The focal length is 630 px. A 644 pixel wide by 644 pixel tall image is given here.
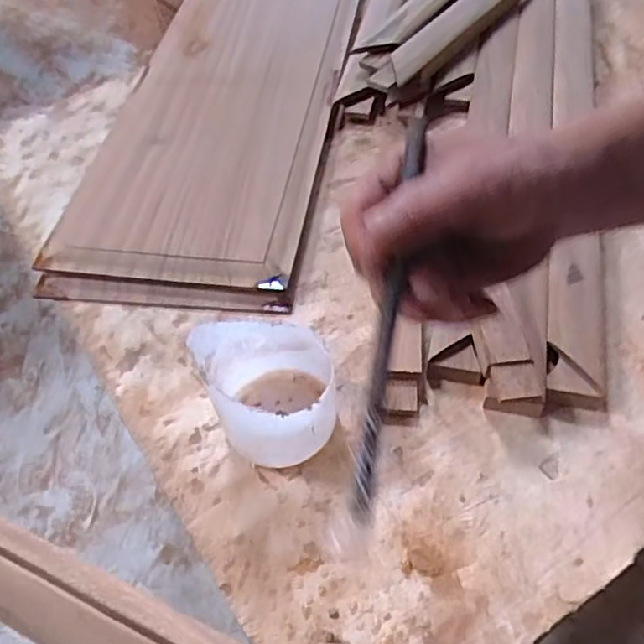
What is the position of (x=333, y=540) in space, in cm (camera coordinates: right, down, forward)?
(0.9, 16.4, 47.7)

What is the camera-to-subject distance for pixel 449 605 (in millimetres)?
445

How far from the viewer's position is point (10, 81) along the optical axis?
2.106 m

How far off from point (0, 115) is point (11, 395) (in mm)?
1071

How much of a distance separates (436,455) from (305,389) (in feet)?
0.411

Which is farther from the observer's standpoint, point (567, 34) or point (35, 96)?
point (35, 96)

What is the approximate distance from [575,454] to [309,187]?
39.3cm

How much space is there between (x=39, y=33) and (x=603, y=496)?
2.396 metres

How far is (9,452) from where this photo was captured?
1.343 metres

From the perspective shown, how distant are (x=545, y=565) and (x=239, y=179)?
52.8 centimetres

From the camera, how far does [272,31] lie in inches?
37.14

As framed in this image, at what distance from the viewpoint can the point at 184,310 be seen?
0.618 metres

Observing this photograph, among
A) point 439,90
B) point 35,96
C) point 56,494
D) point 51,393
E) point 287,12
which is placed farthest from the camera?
point 35,96

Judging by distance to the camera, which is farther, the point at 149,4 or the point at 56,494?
the point at 149,4

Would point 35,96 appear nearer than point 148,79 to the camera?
No

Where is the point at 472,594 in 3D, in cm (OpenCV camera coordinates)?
(10.6, 19.2, 44.9)

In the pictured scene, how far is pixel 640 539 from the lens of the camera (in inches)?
18.32

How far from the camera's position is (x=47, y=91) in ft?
6.886

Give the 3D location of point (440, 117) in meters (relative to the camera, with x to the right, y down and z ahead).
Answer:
(0.144, -0.248, 0.770)

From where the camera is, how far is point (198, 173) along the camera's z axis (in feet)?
2.442

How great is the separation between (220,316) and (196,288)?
0.127 feet

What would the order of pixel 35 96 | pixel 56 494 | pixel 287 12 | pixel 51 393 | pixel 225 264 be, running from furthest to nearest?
1. pixel 35 96
2. pixel 51 393
3. pixel 56 494
4. pixel 287 12
5. pixel 225 264

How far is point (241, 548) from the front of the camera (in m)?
0.478
